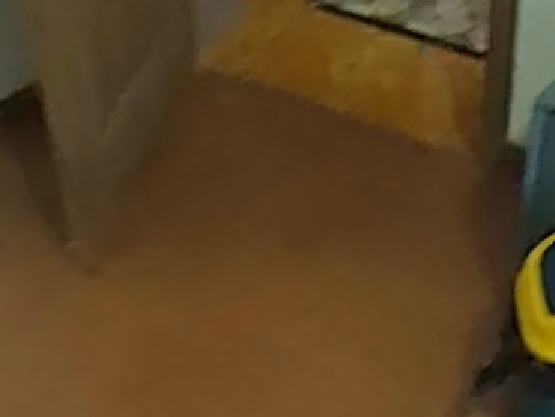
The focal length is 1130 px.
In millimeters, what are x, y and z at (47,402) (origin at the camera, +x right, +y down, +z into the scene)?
(-369, 316, 1878)

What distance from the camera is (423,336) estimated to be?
1.92 meters

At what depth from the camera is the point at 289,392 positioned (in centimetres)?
182.0

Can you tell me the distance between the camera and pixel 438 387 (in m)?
1.80

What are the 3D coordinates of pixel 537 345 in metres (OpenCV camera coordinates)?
(0.346, 0.182, 1.468)

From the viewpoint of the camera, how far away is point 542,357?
1475 millimetres

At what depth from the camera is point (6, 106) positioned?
2402 millimetres

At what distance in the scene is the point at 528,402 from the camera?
1558mm

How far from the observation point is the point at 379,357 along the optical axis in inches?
74.89

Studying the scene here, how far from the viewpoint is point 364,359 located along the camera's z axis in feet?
6.23

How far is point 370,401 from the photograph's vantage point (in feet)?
5.92
